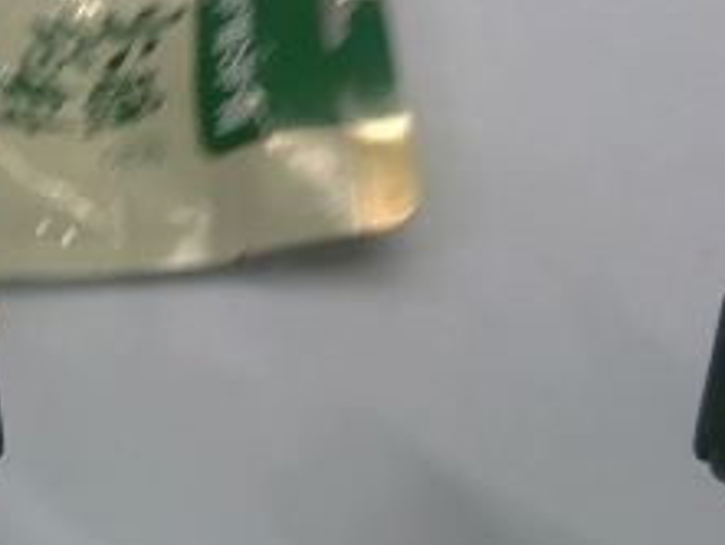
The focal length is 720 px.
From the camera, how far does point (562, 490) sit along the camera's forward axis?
5.94 inches

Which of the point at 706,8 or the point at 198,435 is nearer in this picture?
the point at 198,435

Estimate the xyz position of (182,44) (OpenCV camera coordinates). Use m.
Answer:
(-0.049, -0.062, 0.189)

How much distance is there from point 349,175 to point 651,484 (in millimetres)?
91

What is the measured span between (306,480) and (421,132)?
0.101 m

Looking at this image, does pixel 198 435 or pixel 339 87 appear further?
pixel 339 87

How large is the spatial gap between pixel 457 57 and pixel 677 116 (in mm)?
63

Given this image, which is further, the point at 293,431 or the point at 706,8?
the point at 706,8

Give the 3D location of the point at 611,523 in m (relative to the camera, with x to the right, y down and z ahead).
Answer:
(0.049, 0.050, 0.148)

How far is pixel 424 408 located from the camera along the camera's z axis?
0.159 m

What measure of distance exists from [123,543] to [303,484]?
39 millimetres

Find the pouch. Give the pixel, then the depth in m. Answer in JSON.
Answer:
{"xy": [86, 103], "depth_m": 0.183}

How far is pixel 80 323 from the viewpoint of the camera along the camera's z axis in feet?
0.542

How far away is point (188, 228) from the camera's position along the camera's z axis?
16.8cm

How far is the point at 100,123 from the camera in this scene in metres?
0.180

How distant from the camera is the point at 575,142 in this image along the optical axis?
20.1 cm

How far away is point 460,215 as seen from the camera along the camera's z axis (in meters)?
0.187

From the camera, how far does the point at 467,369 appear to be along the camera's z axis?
0.164m
